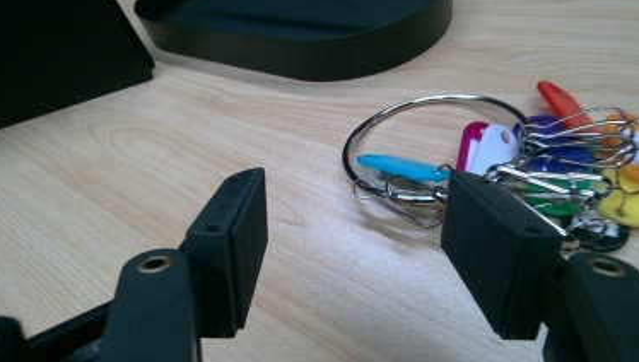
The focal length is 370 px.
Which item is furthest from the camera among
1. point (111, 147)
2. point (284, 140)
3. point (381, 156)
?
point (111, 147)

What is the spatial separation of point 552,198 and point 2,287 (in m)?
0.256

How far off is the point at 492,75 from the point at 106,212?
23.2cm

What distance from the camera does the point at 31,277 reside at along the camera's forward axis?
0.188 m

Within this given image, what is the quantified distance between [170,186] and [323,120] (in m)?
0.095

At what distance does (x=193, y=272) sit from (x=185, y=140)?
0.180 metres

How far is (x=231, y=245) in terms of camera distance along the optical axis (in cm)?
7.3

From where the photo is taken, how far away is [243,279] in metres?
0.078

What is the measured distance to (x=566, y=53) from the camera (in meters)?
0.212

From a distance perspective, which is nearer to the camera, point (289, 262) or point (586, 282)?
point (586, 282)

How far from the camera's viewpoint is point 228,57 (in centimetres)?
28.1

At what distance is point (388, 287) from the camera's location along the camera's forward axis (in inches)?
5.65

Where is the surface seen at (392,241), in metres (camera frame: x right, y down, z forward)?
(0.031, 0.026, 0.156)

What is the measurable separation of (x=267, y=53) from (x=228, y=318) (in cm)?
21.0

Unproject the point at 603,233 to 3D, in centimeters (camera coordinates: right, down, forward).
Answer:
(10.3, 1.9, 13.2)

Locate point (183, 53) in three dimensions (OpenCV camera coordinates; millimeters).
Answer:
(-114, -107, 314)

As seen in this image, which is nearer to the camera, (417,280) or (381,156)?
(417,280)

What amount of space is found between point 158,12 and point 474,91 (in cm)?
32.5

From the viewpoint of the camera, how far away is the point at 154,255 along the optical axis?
7.1 centimetres

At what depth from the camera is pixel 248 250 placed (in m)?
0.084

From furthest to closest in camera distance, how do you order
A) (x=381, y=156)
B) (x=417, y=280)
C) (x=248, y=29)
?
(x=248, y=29) → (x=381, y=156) → (x=417, y=280)

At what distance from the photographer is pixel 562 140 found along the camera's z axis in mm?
152

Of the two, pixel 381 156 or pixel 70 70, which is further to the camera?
pixel 70 70
